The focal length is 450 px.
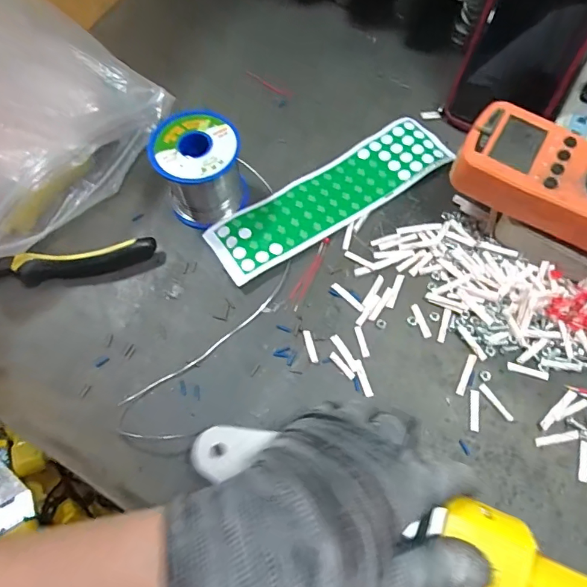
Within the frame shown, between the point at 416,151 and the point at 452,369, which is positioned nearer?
the point at 452,369

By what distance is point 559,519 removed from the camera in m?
0.284

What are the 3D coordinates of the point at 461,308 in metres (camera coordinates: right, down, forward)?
(0.126, 0.012, 0.334)

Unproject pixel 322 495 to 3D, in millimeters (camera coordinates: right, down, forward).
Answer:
(13, 92, 203)

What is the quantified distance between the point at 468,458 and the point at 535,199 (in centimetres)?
17.7

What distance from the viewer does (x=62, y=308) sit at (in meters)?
0.345

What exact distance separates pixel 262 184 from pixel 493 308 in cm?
21.0

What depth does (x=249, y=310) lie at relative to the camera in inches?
13.44

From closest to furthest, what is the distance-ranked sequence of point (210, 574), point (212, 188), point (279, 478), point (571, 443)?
point (210, 574), point (279, 478), point (571, 443), point (212, 188)

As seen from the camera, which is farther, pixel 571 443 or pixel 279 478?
pixel 571 443

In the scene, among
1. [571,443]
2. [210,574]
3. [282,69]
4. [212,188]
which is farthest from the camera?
[282,69]

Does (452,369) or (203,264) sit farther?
(203,264)

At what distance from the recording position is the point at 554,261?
12.99 inches

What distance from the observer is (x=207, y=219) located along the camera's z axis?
373 mm

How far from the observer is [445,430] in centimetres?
30.0

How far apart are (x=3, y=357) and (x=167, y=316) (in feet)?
0.410

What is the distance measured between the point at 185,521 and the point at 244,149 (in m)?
0.298

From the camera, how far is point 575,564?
0.905 ft

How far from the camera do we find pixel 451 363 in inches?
12.59

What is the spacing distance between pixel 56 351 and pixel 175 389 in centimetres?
9.7

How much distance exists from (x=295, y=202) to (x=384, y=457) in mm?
223

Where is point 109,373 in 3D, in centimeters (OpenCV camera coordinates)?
(-13.4, 5.8, 32.4)

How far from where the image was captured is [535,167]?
29.9 cm
